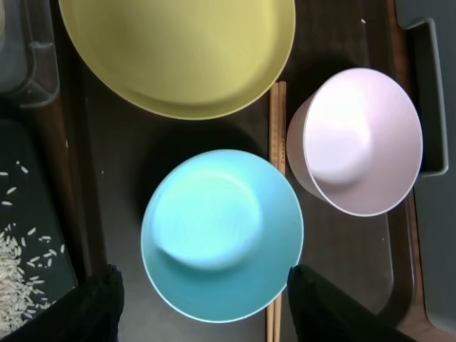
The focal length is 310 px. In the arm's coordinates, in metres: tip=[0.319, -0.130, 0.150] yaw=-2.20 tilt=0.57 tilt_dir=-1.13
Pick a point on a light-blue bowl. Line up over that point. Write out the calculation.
Light-blue bowl: at (221, 243)
Spot straight below the gripper: (149, 226)
Error right in the image ≈ 0.064 m
Error up in the image ≈ -0.020 m
Image right, in the arm's axes = (cos(yaw), sin(yaw)) = (cos(-2.20), sin(-2.20)) = (-0.589, -0.808)
Image up, in the arm's axes = (-sin(yaw), cos(yaw)) = (0.808, -0.589)
Move = error right × image right + error up × image up = 0.064 × (-0.589, -0.808) + (-0.020) × (0.808, -0.589) = (-0.054, -0.040) m
Target = tip + move = (0.319, -0.130) + (-0.054, -0.040) = (0.265, -0.170) m
Distance to move = √((-0.054)² + (-0.040)²) = 0.067 m
Lined up to begin with (within 0.02 m)? 0.067 ≥ 0.02, so no
